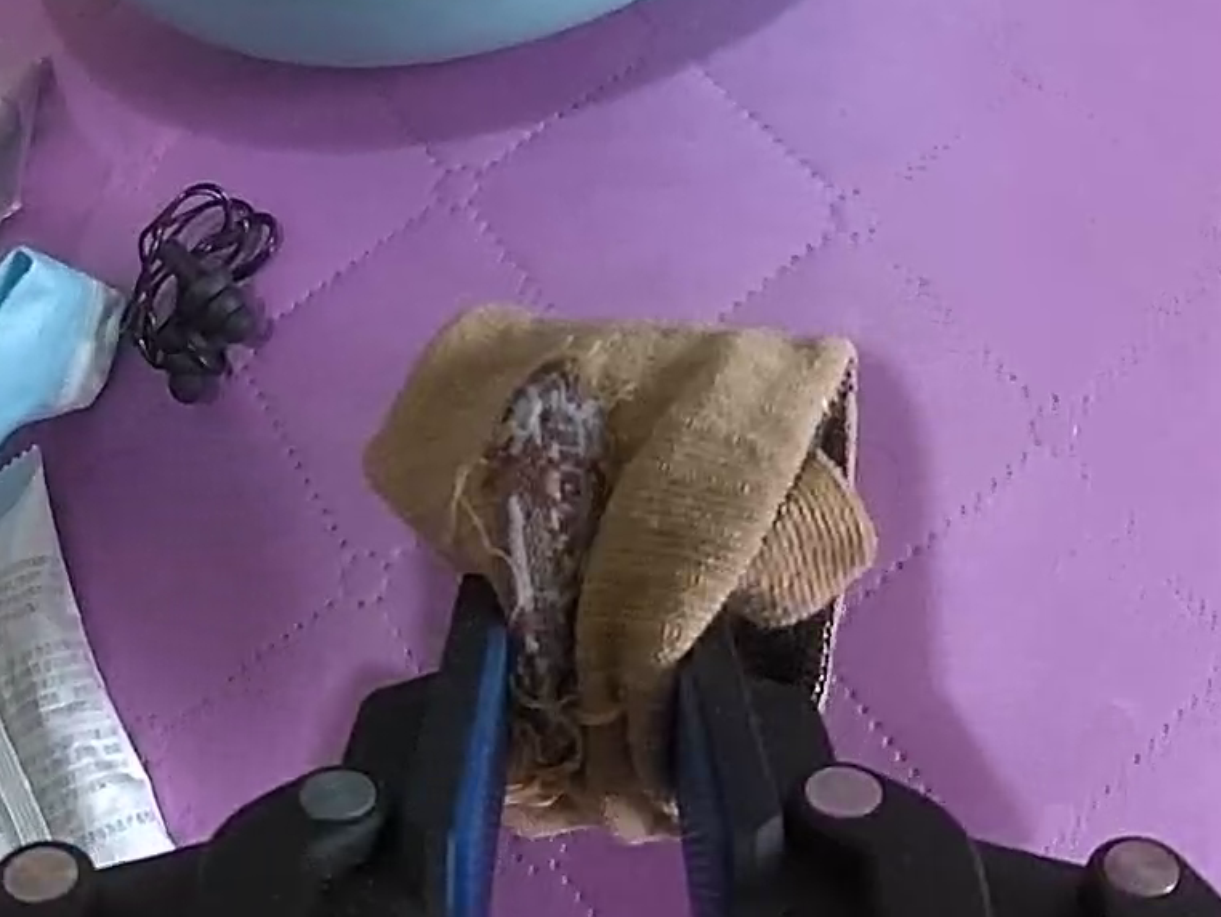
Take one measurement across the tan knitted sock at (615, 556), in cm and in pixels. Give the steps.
True size ≈ 6.6 cm
Endpoints: (595, 828), (634, 321)
Size in the image = √((634 − 595)² + (828 − 321)²) = 508 px
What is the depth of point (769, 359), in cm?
12.4
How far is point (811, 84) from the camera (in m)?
0.206
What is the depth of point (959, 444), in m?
0.174
